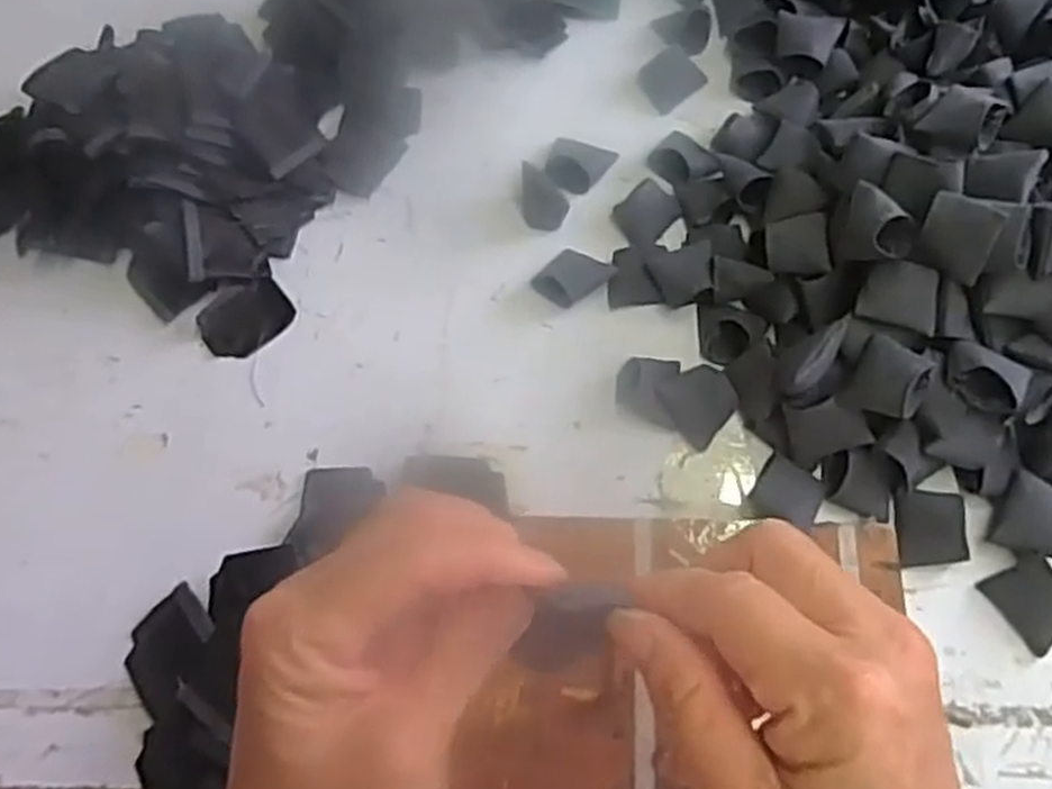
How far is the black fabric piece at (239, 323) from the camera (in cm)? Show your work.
Opposite edges: (204, 345), (282, 290)
Real span ≈ 5.9 cm
Apparent span = √((282 − 204)² + (345 − 290)²) = 95 px
Focal length ≈ 900 px
Distance from the camera = focal length × real span ÷ apparent span = 900 × 5.9 ÷ 95 = 55.9 cm
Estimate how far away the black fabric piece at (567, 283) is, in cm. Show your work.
Opposite edges: (555, 305), (606, 262)
Real span ≈ 4.1 cm
Apparent span = √((606 − 555)² + (305 − 262)²) = 67 px
Distance from the camera = focal length × real span ÷ apparent span = 900 × 4.1 ÷ 67 = 55.1 cm
